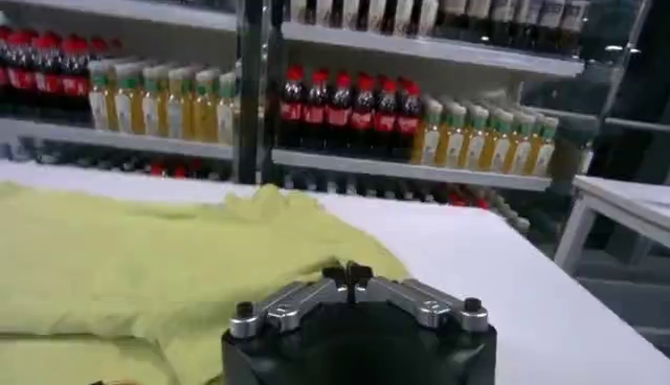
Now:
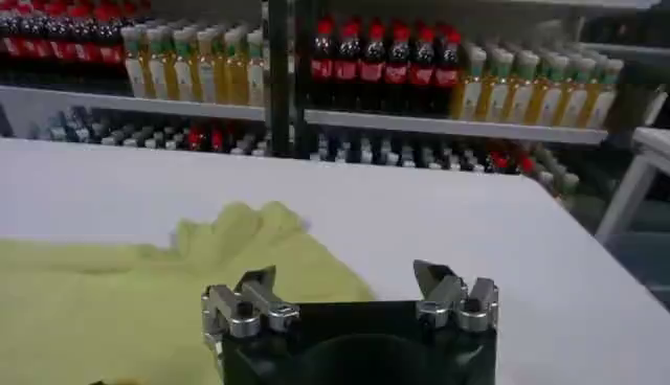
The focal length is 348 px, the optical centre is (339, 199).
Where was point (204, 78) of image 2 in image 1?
[172, 115]
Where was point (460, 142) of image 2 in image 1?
[420, 187]
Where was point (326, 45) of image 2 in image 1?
[295, 90]
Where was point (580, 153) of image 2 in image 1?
[527, 200]
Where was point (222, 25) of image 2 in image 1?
[193, 66]
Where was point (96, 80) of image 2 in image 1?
[55, 110]
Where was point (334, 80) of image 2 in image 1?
[302, 122]
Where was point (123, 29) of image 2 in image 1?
[90, 63]
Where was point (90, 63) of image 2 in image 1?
[50, 94]
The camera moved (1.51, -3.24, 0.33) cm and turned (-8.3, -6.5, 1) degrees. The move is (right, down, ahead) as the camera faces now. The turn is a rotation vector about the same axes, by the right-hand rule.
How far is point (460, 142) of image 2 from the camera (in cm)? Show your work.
In image 1: (420, 187)
Lens distortion: small
With the camera's turn undone = (420, 187) rotated by (8.3, 6.5, -1) degrees = (464, 133)
Parallax in y = 133 - 142 = -9 px, too small to triangulate
Depth ≈ 126.6 cm
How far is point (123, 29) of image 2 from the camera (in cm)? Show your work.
In image 1: (90, 63)
Lens distortion: small
With the camera's turn undone = (90, 63) rotated by (8.3, 6.5, -1) degrees = (129, 18)
Parallax in y = 18 - 29 = -11 px
Pixels from centre = 18 - 199 = -181 px
Depth = (focal length · move down - pixels from centre · move ahead) / parallax = (348 · (-3.24) - (-181) · 0.33) / (-11) = (-1127.52 - (-59.73)) / (-11) = -1067.79 / (-11) = 97.1 cm
